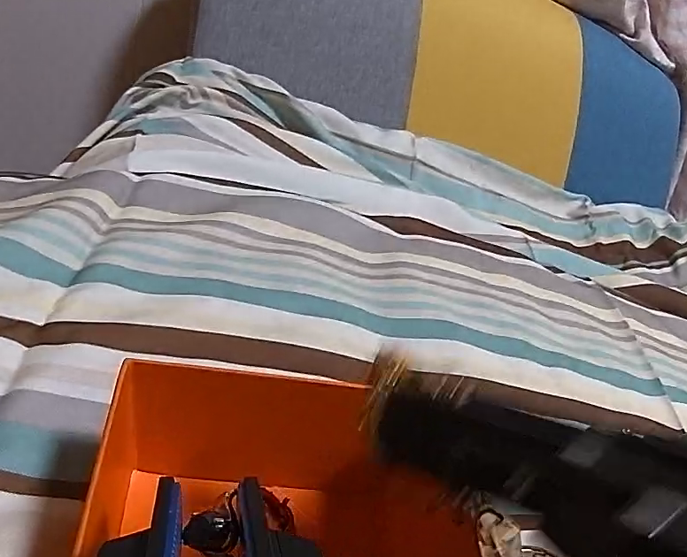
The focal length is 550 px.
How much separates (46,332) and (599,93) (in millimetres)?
1150

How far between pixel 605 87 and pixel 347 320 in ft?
3.380

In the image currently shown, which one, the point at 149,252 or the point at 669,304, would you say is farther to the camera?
the point at 669,304

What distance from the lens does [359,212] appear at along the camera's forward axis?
0.470 meters

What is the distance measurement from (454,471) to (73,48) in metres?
1.253

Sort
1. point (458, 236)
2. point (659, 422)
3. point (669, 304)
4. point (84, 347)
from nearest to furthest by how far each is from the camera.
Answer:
point (84, 347), point (659, 422), point (458, 236), point (669, 304)

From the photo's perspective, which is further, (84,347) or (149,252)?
(149,252)

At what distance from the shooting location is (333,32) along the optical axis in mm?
865

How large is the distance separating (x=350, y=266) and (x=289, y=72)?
60.9cm

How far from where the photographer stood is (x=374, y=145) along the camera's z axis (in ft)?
2.871

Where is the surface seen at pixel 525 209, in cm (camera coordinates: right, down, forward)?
(35.3, -13.9, 100.9)

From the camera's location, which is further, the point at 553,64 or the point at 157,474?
the point at 553,64

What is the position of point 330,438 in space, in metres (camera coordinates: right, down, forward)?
(-0.003, 0.054, 0.180)

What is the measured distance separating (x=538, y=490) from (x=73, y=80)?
4.187ft

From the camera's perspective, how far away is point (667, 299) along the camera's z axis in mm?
557

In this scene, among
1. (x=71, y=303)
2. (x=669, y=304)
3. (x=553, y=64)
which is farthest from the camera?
(x=553, y=64)

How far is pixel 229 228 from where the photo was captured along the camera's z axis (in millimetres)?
350

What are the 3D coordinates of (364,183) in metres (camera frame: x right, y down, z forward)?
(0.024, -0.097, 0.557)

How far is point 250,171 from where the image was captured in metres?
0.485

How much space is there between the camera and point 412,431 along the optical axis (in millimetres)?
113

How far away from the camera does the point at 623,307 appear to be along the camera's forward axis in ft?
1.617

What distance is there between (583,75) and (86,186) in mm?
1027

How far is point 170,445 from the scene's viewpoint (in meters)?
0.169
